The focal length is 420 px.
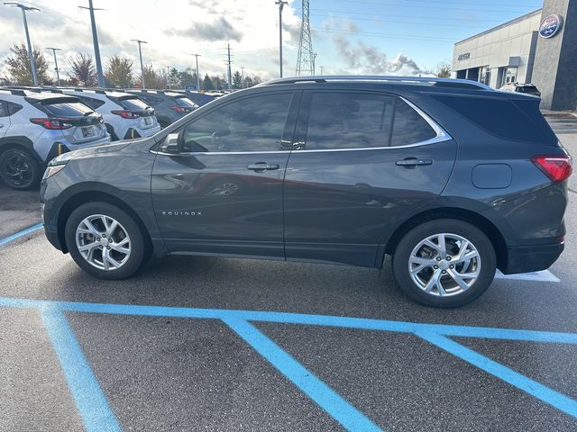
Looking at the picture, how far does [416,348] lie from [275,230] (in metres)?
1.42

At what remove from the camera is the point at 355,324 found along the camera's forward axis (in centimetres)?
328

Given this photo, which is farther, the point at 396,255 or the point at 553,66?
the point at 553,66

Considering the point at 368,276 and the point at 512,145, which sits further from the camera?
the point at 368,276

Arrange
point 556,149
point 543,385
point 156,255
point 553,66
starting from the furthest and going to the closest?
point 553,66 > point 156,255 > point 556,149 > point 543,385

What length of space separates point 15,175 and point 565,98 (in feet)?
113

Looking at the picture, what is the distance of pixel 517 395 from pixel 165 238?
2899mm

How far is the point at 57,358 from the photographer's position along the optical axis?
2.83m

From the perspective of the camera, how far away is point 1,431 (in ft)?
7.31

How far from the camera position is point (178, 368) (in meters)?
2.75

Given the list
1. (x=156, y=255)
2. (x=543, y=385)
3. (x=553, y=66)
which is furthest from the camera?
(x=553, y=66)

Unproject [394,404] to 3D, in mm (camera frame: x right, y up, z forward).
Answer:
(607, -1082, 2432)

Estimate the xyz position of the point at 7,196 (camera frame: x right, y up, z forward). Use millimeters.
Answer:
(-4839, 334, 7316)

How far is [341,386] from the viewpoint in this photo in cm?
258

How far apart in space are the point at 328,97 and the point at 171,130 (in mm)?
1356

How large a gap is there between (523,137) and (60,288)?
4.10 m

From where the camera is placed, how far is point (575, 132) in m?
17.6

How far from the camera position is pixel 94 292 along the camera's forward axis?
381 cm

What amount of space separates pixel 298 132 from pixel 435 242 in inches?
55.3

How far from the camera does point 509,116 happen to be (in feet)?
10.6

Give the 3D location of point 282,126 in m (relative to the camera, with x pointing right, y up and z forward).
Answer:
(-0.05, 0.74, 3.48)

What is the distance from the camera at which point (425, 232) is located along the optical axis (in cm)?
335
